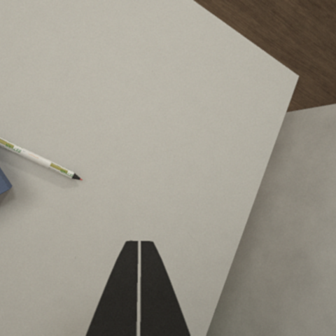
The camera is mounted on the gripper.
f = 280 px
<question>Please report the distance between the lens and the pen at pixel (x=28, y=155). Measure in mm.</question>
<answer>Roughly 357 mm.</answer>
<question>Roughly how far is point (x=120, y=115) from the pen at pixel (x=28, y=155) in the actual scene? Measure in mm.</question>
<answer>About 142 mm, straight-line.</answer>
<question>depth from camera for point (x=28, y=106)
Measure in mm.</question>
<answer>Looks like 364 mm.</answer>
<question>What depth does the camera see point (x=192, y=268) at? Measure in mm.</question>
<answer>487 mm from the camera.</answer>
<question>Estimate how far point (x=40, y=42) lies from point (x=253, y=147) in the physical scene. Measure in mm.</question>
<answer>Around 389 mm.</answer>
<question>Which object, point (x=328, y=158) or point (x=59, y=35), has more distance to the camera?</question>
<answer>point (x=328, y=158)</answer>
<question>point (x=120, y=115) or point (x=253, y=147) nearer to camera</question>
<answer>The nearer one is point (x=120, y=115).</answer>
